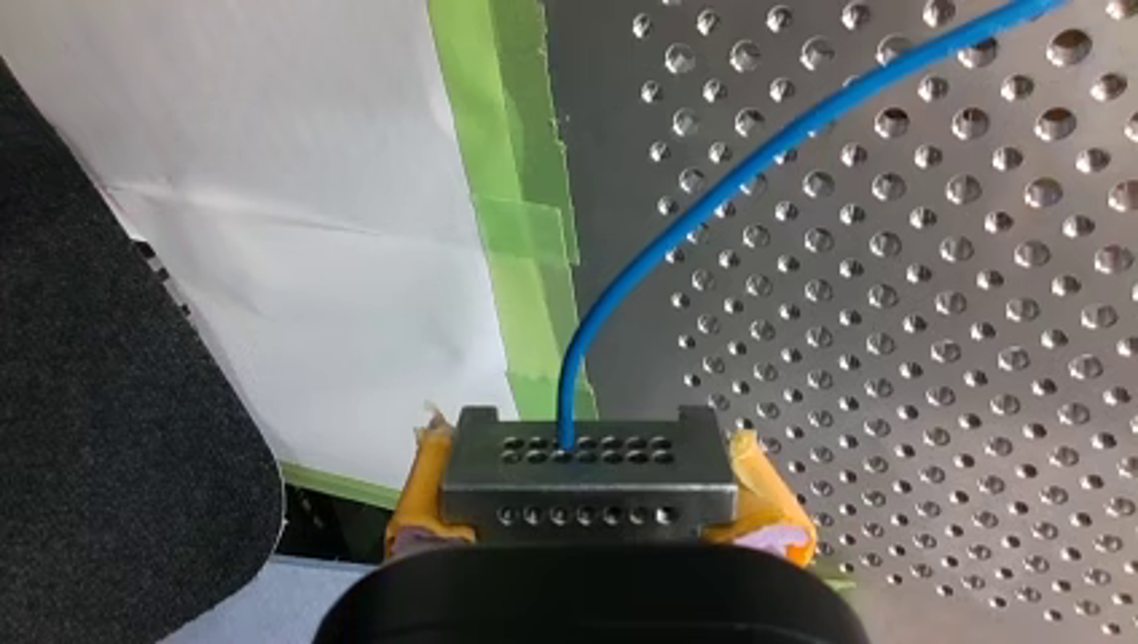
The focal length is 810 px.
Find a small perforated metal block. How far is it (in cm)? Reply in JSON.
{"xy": [642, 487], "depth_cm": 11.1}
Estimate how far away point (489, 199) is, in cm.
30.9
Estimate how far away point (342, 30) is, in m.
0.291
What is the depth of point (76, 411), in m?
0.474
